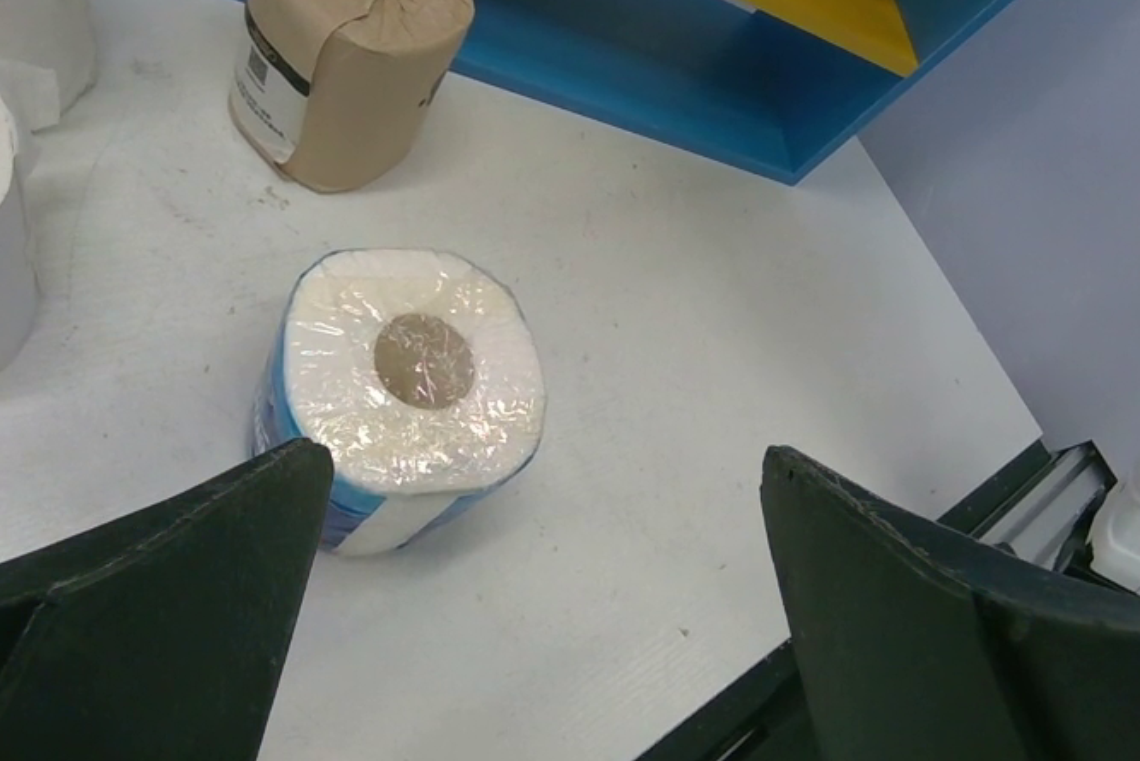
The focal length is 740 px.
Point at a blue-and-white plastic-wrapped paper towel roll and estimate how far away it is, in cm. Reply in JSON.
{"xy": [402, 377], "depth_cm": 27.5}
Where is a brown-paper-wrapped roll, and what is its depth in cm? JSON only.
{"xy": [356, 17], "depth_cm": 33.7}
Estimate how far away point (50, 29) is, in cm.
32.4
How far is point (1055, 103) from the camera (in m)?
0.647
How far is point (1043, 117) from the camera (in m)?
0.658
